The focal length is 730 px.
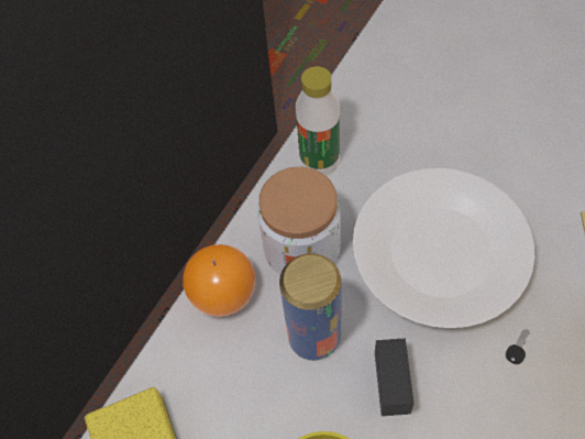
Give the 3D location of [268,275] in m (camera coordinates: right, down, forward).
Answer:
(-0.025, 0.059, 0.773)

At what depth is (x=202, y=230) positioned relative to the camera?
4.970 ft

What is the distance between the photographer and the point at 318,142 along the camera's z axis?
2.548 feet

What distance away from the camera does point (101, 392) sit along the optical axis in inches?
54.30

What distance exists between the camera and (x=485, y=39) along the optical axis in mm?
927

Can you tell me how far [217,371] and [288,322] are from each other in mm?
108

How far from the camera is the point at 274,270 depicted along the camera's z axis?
2.516ft

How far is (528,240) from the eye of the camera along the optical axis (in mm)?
753

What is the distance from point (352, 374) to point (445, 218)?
0.20m

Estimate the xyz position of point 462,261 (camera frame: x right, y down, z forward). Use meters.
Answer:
(0.180, 0.044, 0.765)

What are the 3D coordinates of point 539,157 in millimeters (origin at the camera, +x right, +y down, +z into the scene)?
(286, -71, 831)

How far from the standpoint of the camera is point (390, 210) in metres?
0.79

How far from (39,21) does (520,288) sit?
61.1 cm

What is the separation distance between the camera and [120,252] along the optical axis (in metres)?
1.25

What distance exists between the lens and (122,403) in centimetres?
67.8
